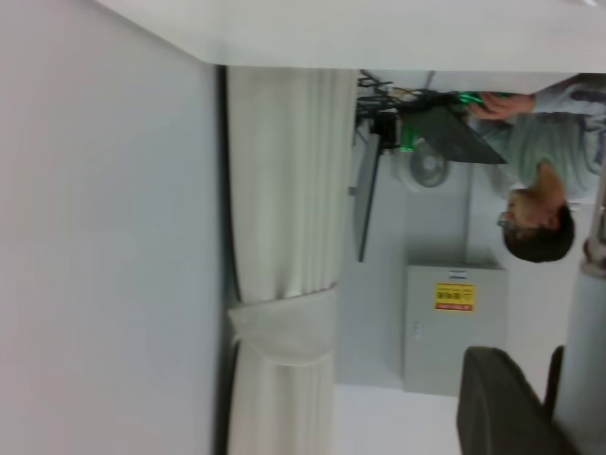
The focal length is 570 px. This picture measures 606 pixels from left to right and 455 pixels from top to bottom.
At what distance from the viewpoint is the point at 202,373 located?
2.638ft

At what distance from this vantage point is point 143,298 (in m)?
0.596

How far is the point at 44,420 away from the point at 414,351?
3355 mm

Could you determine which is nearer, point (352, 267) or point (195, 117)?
point (195, 117)

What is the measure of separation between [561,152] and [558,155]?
0.85 inches

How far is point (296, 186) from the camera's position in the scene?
0.818 metres

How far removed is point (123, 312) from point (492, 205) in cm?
320.6

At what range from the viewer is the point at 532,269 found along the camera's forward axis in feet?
11.362

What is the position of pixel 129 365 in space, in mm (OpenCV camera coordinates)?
(-169, 132, 576)

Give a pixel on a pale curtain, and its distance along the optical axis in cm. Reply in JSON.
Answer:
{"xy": [285, 246], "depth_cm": 83.7}

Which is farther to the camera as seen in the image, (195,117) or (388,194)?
(388,194)

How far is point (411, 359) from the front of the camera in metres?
3.621

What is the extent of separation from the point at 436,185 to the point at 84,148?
2.961m

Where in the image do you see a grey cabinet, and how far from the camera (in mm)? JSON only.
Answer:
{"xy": [454, 326], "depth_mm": 3557}

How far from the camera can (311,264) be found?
0.863 meters

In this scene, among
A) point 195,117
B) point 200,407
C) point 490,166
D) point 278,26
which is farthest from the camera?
point 490,166

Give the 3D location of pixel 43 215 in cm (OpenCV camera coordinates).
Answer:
(-18.5, -1.2, 41.9)

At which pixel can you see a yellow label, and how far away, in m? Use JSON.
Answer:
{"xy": [454, 297], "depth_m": 3.532}

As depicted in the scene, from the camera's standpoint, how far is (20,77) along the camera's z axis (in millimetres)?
385

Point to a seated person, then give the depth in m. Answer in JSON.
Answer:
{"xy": [544, 189], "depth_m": 2.130}

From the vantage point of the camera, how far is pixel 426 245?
139.60 inches
